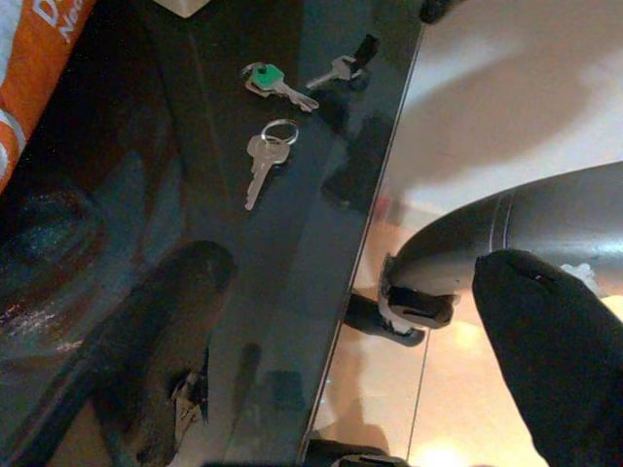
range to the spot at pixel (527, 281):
3.3 in.
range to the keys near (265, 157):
10.2 in.
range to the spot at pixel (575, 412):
2.6 in.
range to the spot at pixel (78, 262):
9.1 in.
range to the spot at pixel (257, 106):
10.9 in.
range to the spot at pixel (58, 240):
9.2 in.
